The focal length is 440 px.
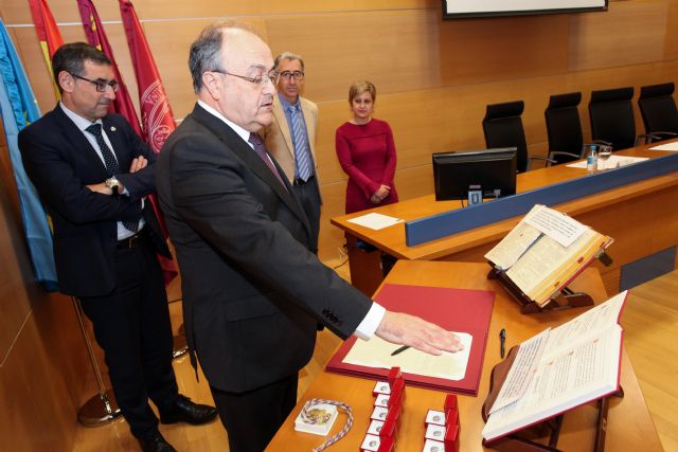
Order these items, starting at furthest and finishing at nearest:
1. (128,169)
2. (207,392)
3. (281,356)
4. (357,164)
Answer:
(357,164) > (207,392) > (128,169) > (281,356)

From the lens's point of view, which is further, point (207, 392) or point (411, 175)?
point (411, 175)

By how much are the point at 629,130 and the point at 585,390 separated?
199 inches

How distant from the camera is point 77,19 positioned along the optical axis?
9.93 feet

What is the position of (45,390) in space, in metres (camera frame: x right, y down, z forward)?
(-1.32, 0.73, 1.96)

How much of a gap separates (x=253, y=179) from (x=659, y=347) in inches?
101

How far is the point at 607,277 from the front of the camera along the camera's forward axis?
9.77 feet

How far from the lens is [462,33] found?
15.1 ft

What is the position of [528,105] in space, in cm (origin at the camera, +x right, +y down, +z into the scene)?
(222, -142, 516)

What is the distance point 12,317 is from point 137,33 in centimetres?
198

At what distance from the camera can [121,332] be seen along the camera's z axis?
1.87 m

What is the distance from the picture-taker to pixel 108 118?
6.47 feet

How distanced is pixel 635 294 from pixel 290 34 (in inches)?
132

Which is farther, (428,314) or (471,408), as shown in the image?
(428,314)

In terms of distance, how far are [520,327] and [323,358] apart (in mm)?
1619

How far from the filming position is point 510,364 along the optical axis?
1.03m

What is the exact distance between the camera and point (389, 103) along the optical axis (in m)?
4.33

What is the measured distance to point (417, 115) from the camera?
4508 millimetres

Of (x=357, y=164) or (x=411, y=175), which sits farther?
(x=411, y=175)

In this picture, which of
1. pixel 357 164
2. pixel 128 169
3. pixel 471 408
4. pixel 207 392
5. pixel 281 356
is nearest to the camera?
pixel 471 408

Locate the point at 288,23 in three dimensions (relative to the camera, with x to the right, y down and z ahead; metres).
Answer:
(-0.43, -1.74, 3.77)

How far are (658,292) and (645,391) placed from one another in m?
1.16

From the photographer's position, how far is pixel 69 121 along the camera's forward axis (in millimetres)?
1764
